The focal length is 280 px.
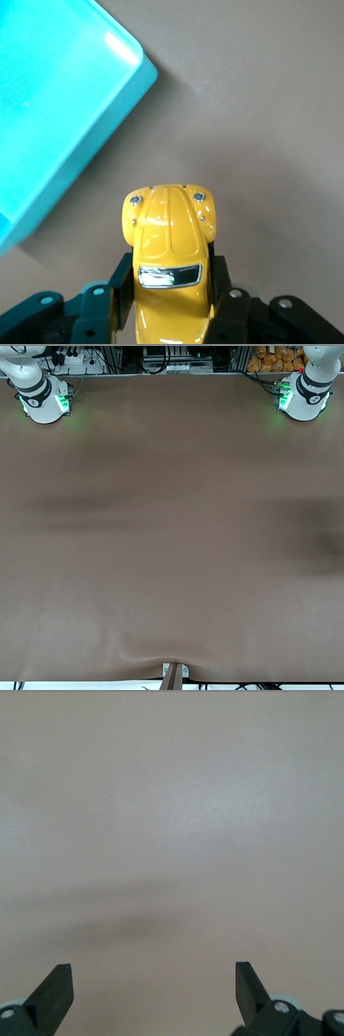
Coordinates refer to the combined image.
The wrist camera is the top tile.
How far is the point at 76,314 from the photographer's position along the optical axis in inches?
4.35

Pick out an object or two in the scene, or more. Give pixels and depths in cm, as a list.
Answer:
- car [170, 265]: 13.2 cm

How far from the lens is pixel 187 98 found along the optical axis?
340 mm

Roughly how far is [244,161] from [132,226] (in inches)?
8.93

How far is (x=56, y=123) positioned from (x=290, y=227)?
1.092 feet

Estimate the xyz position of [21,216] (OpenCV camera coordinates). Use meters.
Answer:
(-0.155, 0.046, 0.296)

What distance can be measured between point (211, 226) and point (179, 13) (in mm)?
283

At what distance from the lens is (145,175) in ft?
1.206

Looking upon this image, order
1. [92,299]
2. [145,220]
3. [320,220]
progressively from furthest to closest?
[320,220] > [145,220] > [92,299]

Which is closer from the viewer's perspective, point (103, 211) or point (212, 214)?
point (212, 214)

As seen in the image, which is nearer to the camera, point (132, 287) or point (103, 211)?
point (132, 287)

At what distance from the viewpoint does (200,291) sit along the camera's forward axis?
13.1 cm

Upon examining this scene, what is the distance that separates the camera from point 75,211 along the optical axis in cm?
39.6

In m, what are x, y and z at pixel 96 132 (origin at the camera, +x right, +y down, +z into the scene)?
(-0.078, -0.042, 0.297)

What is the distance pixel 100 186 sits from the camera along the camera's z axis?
38.2 cm

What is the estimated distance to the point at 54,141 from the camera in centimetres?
38.1

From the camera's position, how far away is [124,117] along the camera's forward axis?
351 millimetres

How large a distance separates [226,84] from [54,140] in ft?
0.776
